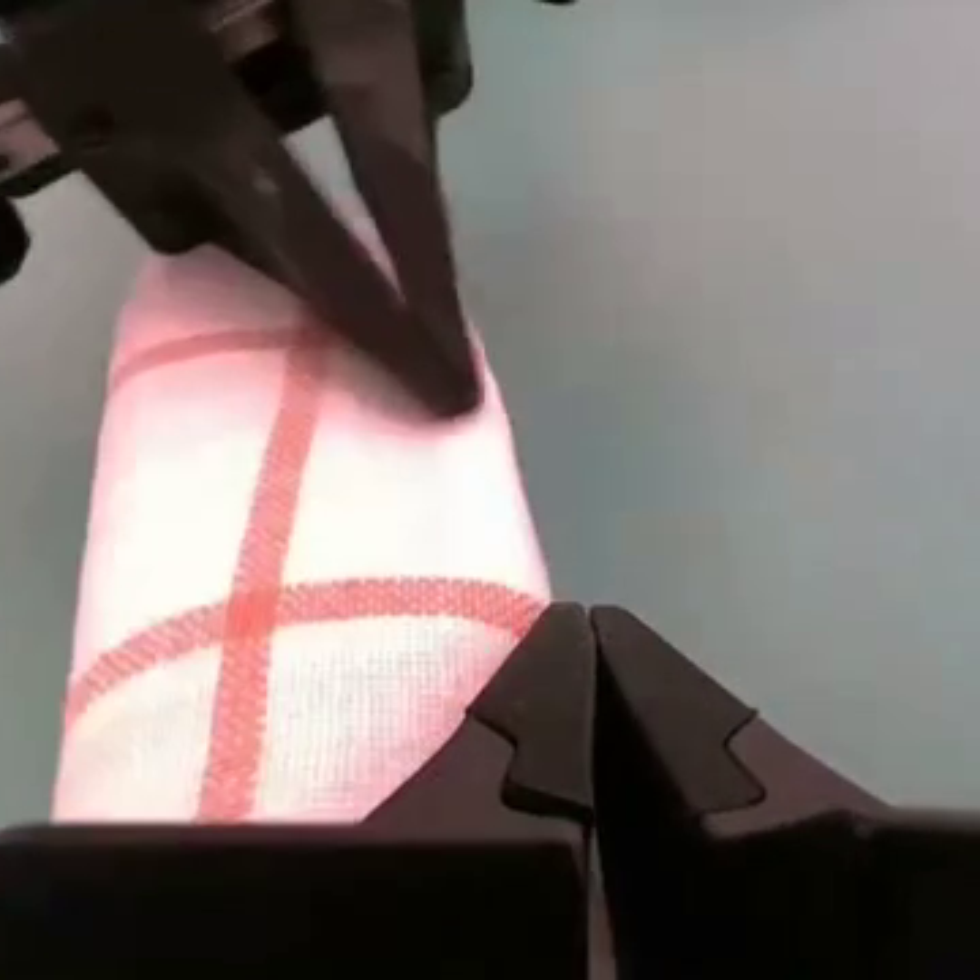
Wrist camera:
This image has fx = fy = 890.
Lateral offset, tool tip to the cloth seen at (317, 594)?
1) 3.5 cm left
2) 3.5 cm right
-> 1) 3.5 cm left
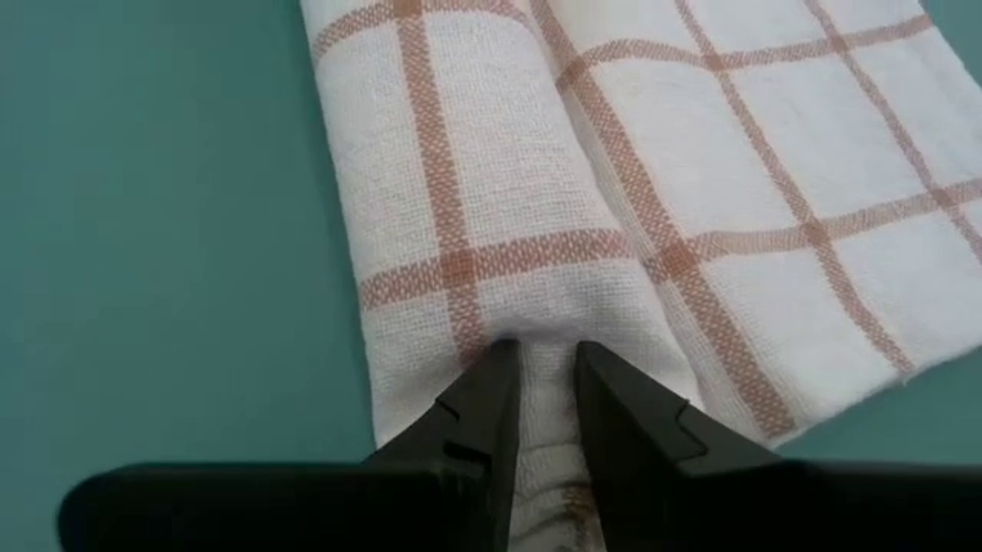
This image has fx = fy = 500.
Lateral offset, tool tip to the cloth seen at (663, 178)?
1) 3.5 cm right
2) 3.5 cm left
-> 1) 3.5 cm right
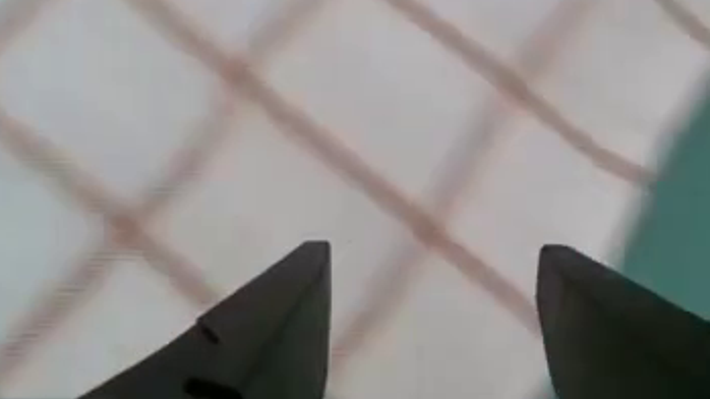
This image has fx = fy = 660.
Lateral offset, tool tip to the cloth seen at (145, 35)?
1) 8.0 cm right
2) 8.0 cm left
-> 2) 8.0 cm left
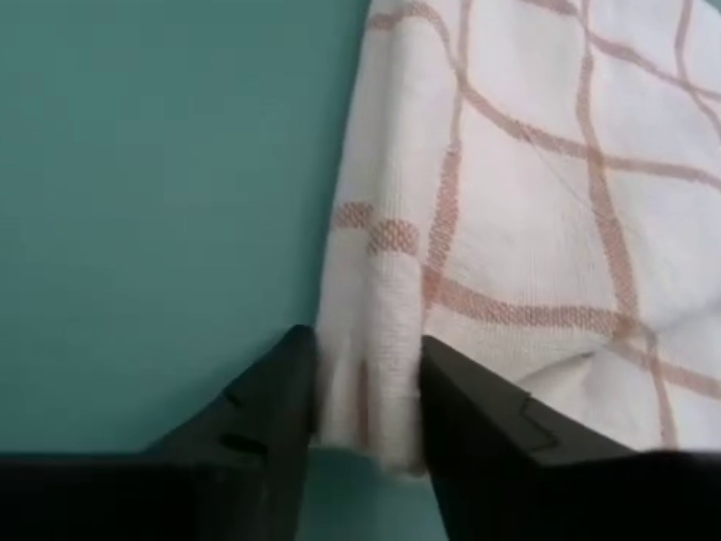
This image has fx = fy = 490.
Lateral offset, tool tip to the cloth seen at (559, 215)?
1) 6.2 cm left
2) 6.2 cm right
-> 2) 6.2 cm right
